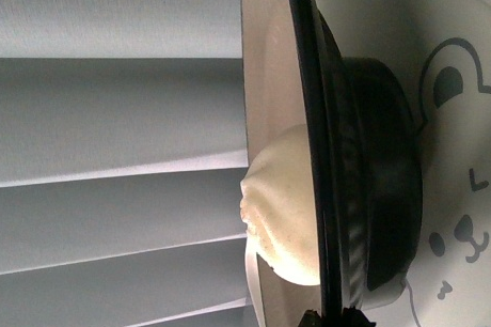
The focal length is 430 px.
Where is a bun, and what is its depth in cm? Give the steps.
Location: (281, 217)
Opposite edges: (271, 143), (283, 278)
Size in the image = √((283 − 271)² + (278 − 143)²) = 136 px
Actual size ≈ 5.3 cm
Depth = focal length × actual size / size in the image = 430 × 5.3 / 136 = 16.8 cm
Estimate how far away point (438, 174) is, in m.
0.163
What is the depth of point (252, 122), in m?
0.244
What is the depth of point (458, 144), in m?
0.150
